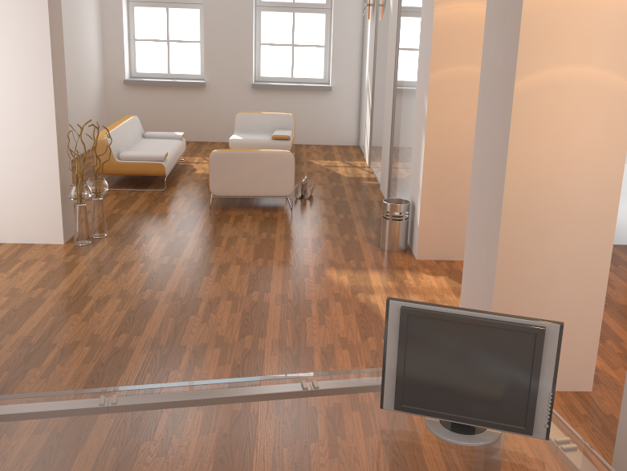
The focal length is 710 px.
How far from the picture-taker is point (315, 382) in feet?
8.32

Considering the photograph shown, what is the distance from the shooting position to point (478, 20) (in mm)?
5732

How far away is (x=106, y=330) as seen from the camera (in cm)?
470

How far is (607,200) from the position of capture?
148 inches

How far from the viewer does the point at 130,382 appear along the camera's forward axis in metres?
4.04

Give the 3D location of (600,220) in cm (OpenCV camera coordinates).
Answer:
(154, -8, 378)

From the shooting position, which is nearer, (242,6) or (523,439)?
(523,439)

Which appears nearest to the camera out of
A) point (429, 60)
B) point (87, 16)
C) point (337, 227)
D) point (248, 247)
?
point (429, 60)

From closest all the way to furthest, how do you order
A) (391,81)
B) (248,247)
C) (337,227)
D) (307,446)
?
(307,446), (248,247), (337,227), (391,81)

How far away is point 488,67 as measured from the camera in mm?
4056

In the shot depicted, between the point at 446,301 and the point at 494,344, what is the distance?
329 centimetres

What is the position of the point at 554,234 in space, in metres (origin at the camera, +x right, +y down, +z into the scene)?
(1.29, -0.01, 3.80)

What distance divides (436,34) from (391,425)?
4.21 m

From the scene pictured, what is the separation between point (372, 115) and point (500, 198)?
6.68 m

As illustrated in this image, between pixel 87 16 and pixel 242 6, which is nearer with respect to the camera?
pixel 87 16

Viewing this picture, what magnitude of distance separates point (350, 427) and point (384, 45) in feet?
24.3

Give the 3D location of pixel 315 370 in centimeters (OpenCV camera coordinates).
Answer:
(2, 80, 424)

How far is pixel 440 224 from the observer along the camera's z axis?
622cm

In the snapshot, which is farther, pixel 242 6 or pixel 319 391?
pixel 242 6

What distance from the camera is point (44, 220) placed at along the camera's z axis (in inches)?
251

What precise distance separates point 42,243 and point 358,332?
3.25m

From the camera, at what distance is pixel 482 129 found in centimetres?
416

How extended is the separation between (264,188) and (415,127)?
1961 millimetres
